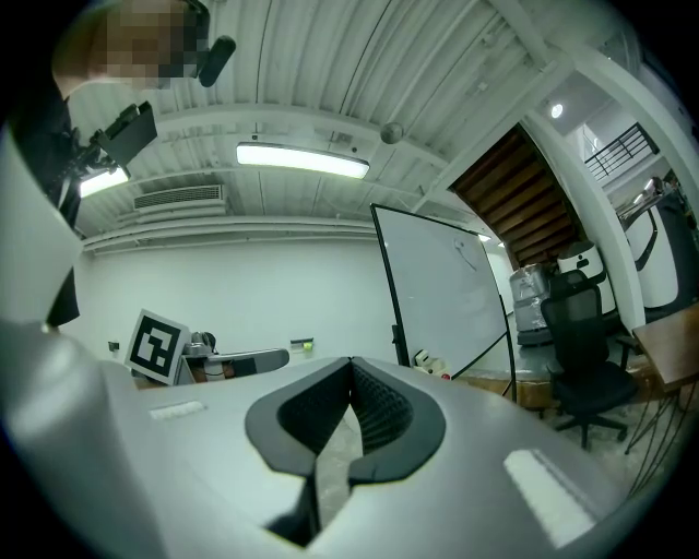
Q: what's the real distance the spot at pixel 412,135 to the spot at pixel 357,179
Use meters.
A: 0.76
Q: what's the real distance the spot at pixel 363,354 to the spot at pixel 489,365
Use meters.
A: 1.64
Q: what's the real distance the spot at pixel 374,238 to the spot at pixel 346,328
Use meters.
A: 1.52
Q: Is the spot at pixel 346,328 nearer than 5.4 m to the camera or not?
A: Yep.
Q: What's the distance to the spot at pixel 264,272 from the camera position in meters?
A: 2.17
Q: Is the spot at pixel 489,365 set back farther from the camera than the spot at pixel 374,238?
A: Nope.
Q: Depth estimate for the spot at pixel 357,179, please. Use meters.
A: 1.66
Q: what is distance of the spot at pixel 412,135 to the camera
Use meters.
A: 1.35
